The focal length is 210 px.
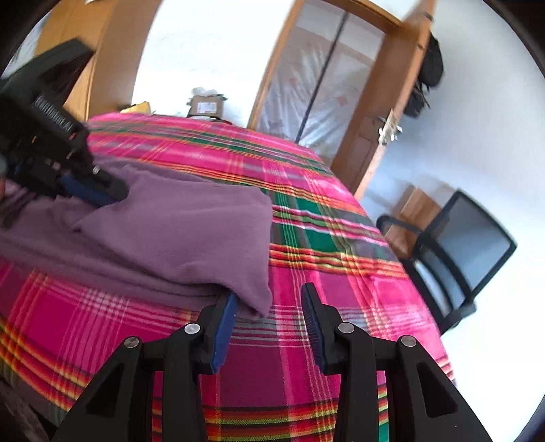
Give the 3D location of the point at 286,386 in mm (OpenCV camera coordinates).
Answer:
(9, 88, 97)

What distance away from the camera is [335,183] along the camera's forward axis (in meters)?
0.415

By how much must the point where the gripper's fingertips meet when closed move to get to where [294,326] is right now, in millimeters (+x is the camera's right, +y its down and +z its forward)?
(14, 27, 4)

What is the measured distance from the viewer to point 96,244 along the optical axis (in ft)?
0.353

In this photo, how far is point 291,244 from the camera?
0.681 feet

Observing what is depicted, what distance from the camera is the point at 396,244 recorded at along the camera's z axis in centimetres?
110.0

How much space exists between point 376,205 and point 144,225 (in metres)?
1.560

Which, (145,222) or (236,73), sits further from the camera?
(236,73)

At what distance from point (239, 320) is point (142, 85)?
174.1 cm

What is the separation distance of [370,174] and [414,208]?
1.326ft

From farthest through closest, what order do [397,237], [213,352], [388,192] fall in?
[388,192], [397,237], [213,352]

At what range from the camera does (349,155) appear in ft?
4.852

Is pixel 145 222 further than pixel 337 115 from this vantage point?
No

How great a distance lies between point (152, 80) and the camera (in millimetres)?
1029

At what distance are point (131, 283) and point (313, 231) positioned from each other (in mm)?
193

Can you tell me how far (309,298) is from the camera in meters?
0.104

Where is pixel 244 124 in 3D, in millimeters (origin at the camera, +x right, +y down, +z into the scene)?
(-195, -789, 1360)

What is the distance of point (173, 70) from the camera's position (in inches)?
40.00

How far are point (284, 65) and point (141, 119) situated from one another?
1.406 metres

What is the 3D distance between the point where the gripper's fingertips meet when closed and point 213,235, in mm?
56

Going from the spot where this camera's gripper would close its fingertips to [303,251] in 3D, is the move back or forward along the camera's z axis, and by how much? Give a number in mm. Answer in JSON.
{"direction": "forward", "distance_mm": 75}

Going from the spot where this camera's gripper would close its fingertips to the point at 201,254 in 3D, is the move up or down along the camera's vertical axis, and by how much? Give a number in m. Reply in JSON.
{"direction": "up", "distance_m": 0.023}

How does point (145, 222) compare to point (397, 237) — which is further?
point (397, 237)

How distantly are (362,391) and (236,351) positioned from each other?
0.081 metres

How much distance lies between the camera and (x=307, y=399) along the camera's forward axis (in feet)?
0.303

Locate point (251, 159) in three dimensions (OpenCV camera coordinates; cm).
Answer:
(-3.8, -13.9, 37.9)

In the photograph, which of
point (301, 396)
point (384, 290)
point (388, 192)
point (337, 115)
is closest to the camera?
point (301, 396)
